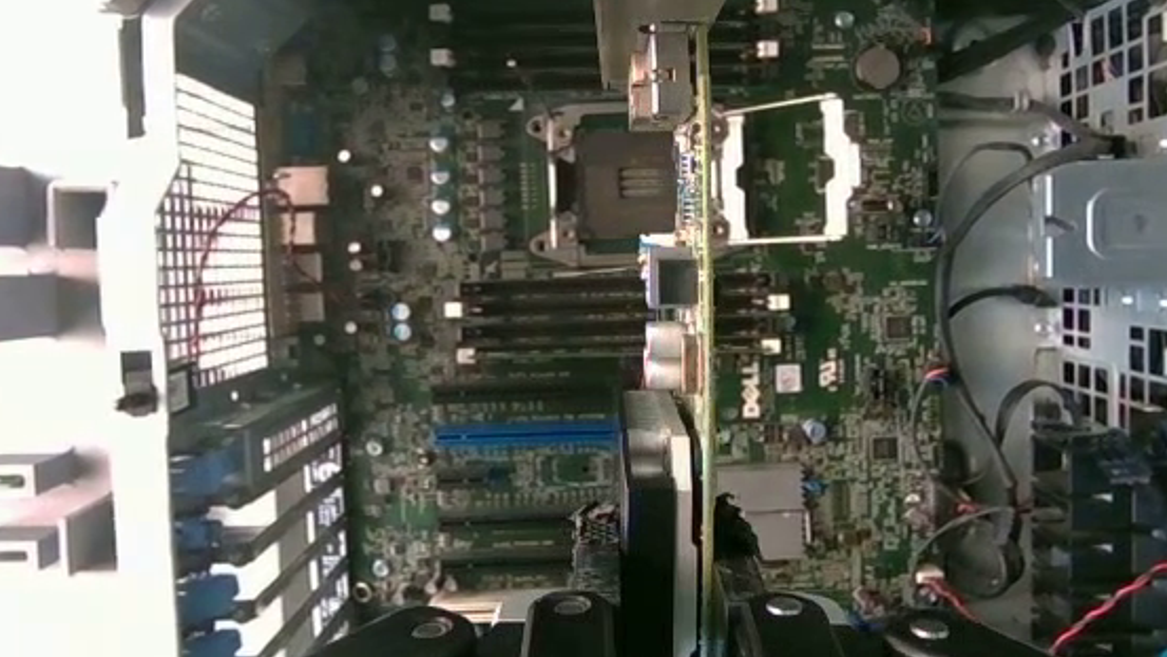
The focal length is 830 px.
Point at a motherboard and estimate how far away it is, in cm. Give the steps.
Location: (492, 231)
Opposite edges: (296, 299), (929, 299)
Span in pixels = 929 − 296 = 633 px
Physical span ≈ 29.6 cm
Depth = focal length × physical span ÷ span in pixels = 830 × 29.6 ÷ 633 = 38.8 cm
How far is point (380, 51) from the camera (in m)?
0.385
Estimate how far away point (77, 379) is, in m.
0.408
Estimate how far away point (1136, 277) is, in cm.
31.8
